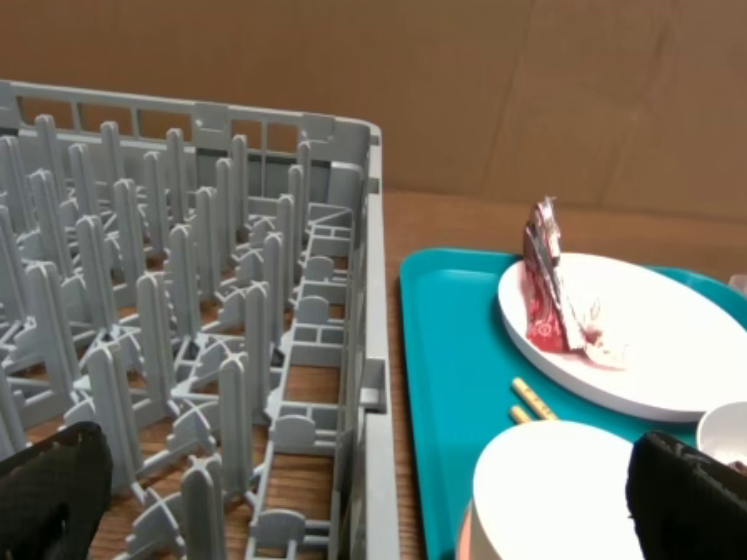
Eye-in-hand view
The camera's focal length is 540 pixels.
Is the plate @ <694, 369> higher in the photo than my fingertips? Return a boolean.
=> true
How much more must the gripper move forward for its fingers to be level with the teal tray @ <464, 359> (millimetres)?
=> approximately 234 millimetres
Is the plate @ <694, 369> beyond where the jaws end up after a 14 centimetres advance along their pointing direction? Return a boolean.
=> true
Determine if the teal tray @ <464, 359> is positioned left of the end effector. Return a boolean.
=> false
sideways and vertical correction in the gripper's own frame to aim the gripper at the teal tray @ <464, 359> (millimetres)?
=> right by 64 millimetres, down by 152 millimetres
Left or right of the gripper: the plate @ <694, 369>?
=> right
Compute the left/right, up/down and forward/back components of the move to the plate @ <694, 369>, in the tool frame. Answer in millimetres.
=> right by 229 millimetres, down by 164 millimetres, forward by 239 millimetres
